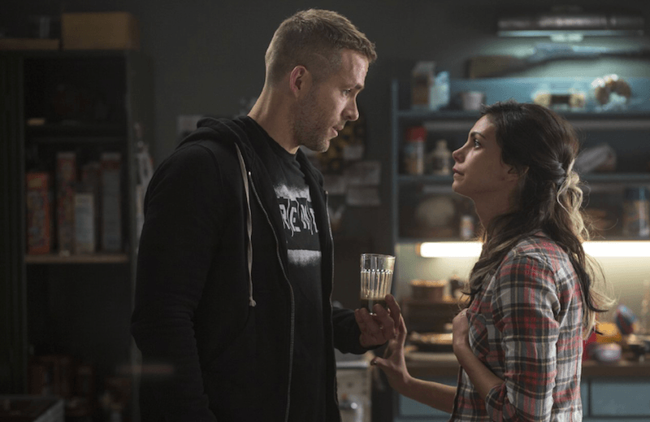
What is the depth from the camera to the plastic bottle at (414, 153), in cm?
370.9
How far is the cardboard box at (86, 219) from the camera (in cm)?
358.0
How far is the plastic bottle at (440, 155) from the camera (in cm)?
368.9
